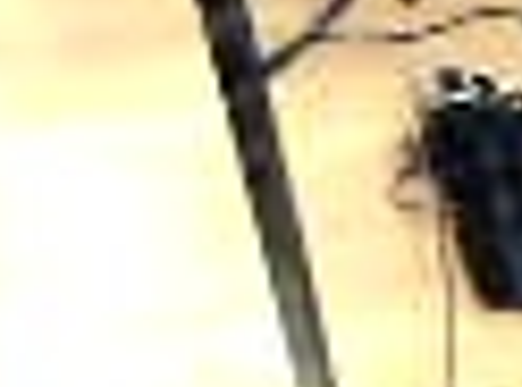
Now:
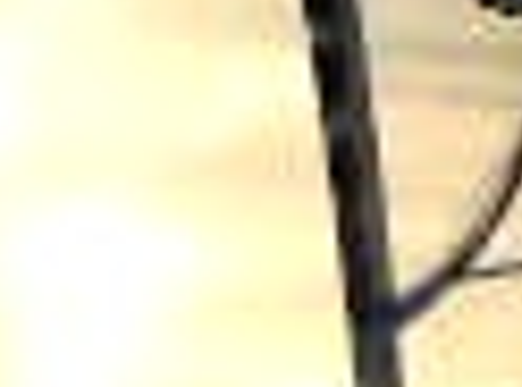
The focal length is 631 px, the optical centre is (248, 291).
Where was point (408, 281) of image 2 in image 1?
[271, 48]
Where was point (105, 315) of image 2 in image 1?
[36, 50]
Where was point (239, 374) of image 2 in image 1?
[132, 85]
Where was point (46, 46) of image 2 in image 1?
out of view
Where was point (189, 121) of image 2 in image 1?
out of view
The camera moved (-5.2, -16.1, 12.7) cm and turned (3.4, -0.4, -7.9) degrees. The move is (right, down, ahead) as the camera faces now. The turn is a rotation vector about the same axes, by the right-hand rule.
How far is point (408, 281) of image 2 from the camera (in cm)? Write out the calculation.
Match in image 1: (271, 48)
Lens distortion: too large to triangulate
Depth by eye ≈ 39.4 cm
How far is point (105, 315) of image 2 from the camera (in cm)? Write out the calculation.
Match in image 1: (36, 50)
Lens distortion: too large to triangulate
Depth by eye ≈ 26.4 cm
